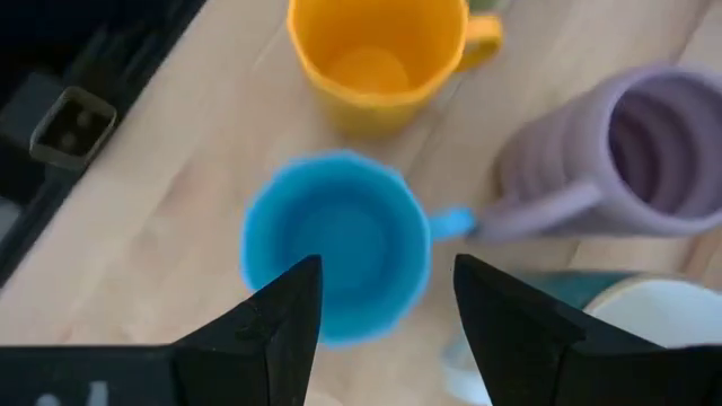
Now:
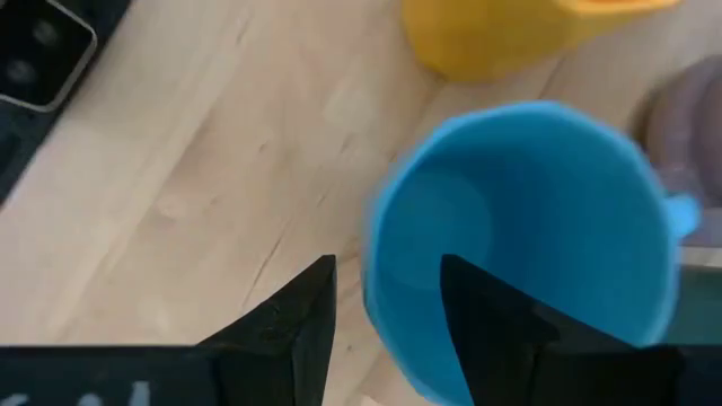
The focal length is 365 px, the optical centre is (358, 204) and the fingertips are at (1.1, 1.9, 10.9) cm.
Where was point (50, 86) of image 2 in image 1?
[84, 146]
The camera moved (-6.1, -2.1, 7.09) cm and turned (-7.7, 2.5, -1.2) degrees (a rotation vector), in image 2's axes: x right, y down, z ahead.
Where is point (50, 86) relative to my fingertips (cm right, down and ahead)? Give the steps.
Same point in image 1: (84, 146)
Lens distortion: small
Without the rotation = (84, 146) rotated by (7.7, -2.5, 1.2) degrees = (50, 85)
Disparity in y = 85 − 86 = -1 px, too small to triangulate
Depth by eye ≈ 16.4 cm
Right of the camera ≈ -14.0 cm
Down from the camera ≈ -5.4 cm
Offset = (right, down, depth) − fingertips = (-14.0, -5.4, 16.4) − (1.1, 1.9, 10.9) = (-15.1, -7.3, 5.5) cm
Is that point where the fingertips would close? no
